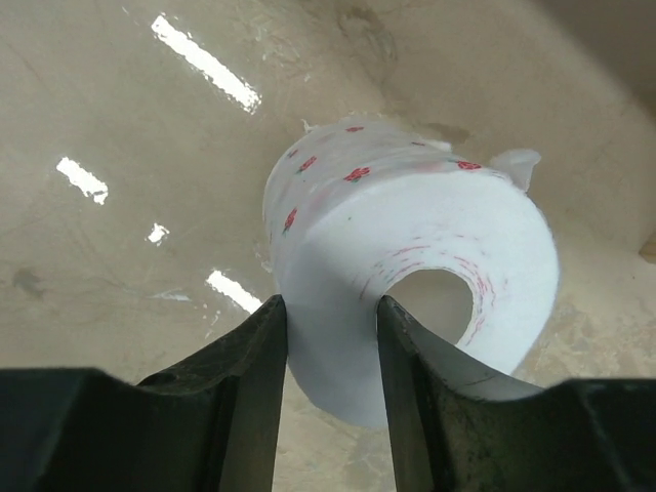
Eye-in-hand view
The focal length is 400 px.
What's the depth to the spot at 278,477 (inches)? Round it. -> 12in
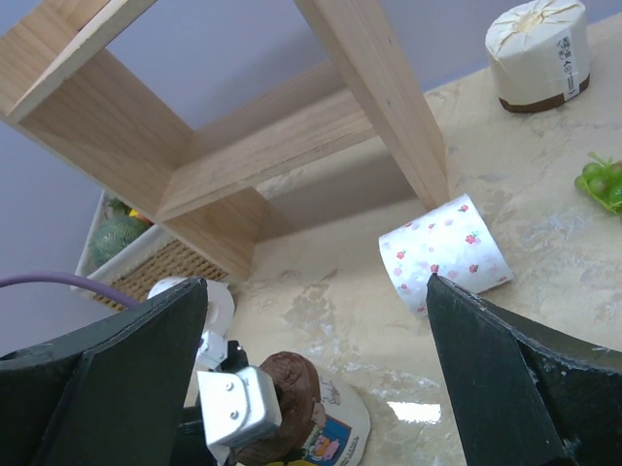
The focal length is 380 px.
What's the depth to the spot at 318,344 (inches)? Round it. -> 22in
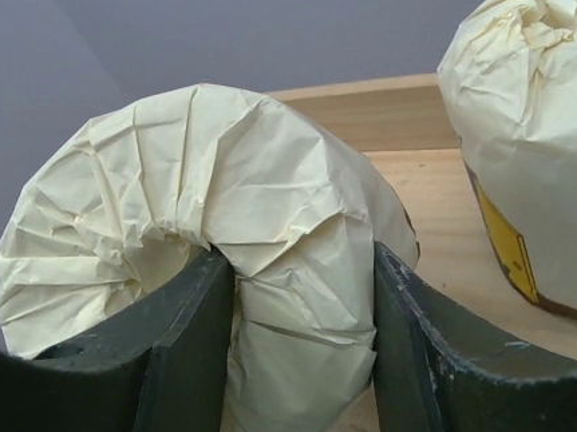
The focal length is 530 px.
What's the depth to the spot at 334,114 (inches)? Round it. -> 15in
